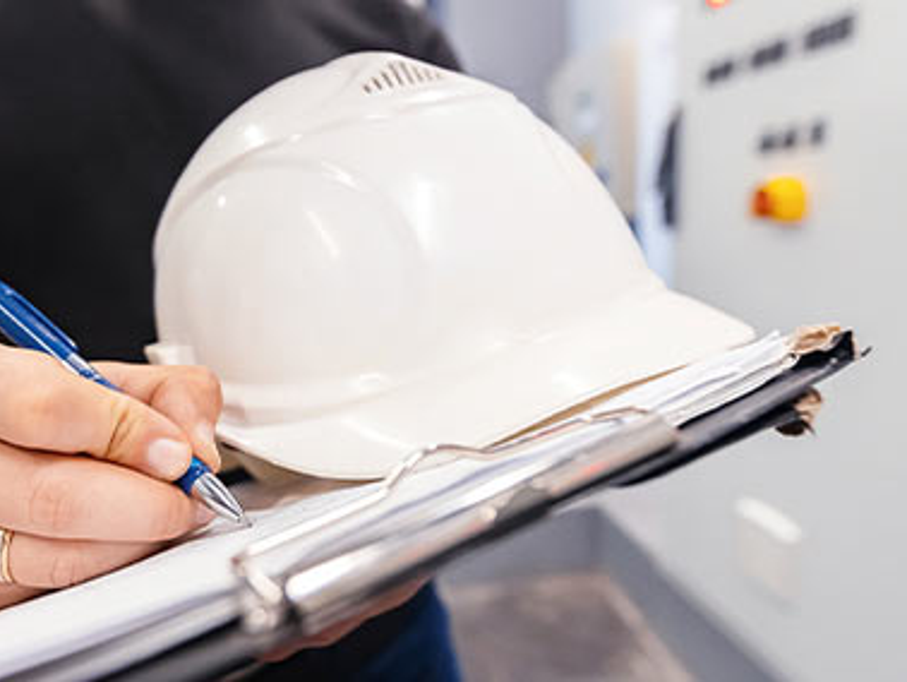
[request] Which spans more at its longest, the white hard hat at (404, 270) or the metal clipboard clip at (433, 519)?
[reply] white hard hat
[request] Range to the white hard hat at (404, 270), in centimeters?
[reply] 32.4
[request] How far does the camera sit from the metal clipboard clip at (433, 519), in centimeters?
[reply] 20.4
